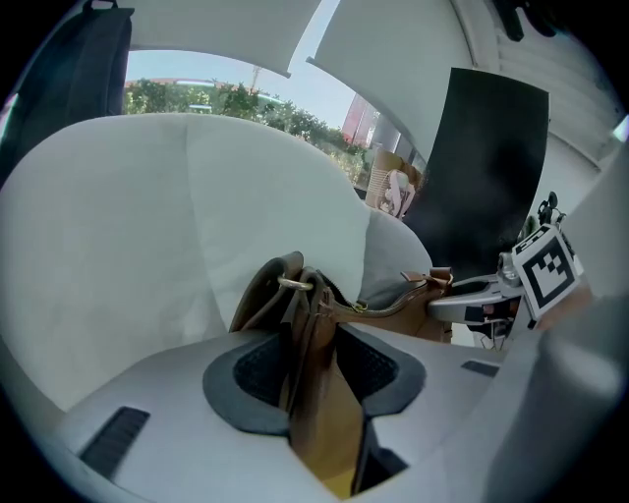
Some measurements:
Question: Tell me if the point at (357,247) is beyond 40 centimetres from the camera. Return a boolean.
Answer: False

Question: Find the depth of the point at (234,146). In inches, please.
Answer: 3.9 inches.

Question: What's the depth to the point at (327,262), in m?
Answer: 0.159 metres.

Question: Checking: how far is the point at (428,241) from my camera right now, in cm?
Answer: 42.6 centimetres.

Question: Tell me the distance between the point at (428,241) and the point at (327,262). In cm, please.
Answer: 45.7 centimetres.

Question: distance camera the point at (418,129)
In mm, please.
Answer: 587 millimetres.

